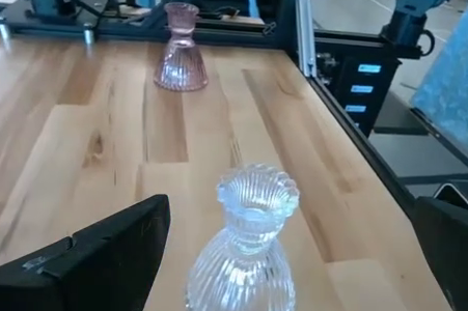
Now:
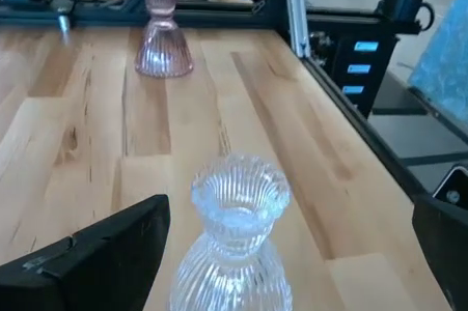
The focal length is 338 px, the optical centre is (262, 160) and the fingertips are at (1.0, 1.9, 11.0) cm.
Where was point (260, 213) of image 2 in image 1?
[274, 212]
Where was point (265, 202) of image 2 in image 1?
[277, 204]
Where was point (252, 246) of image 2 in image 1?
[265, 240]
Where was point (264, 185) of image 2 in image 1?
[277, 189]
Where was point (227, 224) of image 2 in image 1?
[248, 219]
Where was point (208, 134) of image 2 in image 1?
[220, 145]
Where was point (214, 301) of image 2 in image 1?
[229, 290]
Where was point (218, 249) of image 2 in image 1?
[235, 242]
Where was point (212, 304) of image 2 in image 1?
[227, 293]
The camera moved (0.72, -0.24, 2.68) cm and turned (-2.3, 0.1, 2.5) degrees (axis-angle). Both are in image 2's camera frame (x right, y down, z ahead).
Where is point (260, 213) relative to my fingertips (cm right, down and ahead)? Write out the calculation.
Match in image 1: (274, 212)
Lens distortion: small
Corrected for the turn = (274, 212) rotated by (2.3, -0.1, -2.5) degrees = (275, 198)
Disparity in x = 275 − 260 = 15 px
Pixels from centre = 275 − 262 = 13 px
Depth = (focal length × move right − pixels from centre × move ahead) ÷ disparity = (338 × 0.72 − 13 × 2.68) ÷ 15 = (243.36 − 34.84) ÷ 15 = 208.52 ÷ 15 = 13.9 cm
Right of the camera = (x − centre x) × depth ÷ focal length = (260 − 262) × 13.9 ÷ 338 = -0.1 cm
Down from the camera = (y − centre y) × depth ÷ focal length = (213 − 160) × 13.9 ÷ 338 = 2.2 cm
Offset = (right, down, depth) − fingertips = (-0.1, 2.2, 13.9) − (1.0, 1.9, 11.0) = (-1.1, 0.3, 2.9) cm
Between the fingers? no
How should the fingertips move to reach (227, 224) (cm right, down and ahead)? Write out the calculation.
Match in image 1: (248, 219)
Lens distortion: small
Corrected for the turn = (248, 219) rotated by (2.3, -0.1, -2.5) degrees = (250, 206)
Disparity in x = 250 − 227 = 23 px
Pixels from centre = 250 − 262 = -12 px
Depth = (focal length × move right − pixels from centre × move ahead) ÷ disparity = (338 × 0.72 − (-12) × 2.68) ÷ 23 = (243.36 − (-32.16)) ÷ 23 = 275.52 ÷ 23 = 12.0 cm
Right of the camera = (x − centre x) × depth ÷ focal length = (227 − 262) × 12.0 ÷ 338 = -1.2 cm
Down from the camera = (y − centre y) × depth ÷ focal length = (224 − 160) × 12.0 ÷ 338 = 2.3 cm
Offset = (right, down, depth) − fingertips = (-1.2, 2.3, 12.0) − (1.0, 1.9, 11.0) = (-2.2, 0.4, 1.0) cm
Between the fingers? maybe
